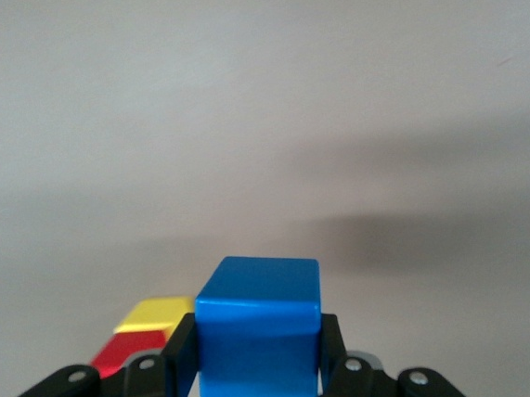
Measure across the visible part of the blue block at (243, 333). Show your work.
Real size ≈ 4.6 cm
Opposite edges: (197, 332), (318, 335)
Size in pixels = √((318 − 197)² + (335 − 332)²) = 121 px
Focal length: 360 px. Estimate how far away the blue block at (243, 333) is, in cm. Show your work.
Depth = focal length × real size ÷ size in pixels = 360 × 4.6 ÷ 121 = 13.7 cm
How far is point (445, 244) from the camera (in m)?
0.312
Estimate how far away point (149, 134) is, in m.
0.310
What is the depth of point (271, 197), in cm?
31.5
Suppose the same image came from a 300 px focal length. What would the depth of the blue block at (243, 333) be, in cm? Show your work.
Depth = focal length × real size ÷ size in pixels = 300 × 4.6 ÷ 121 = 11.4 cm
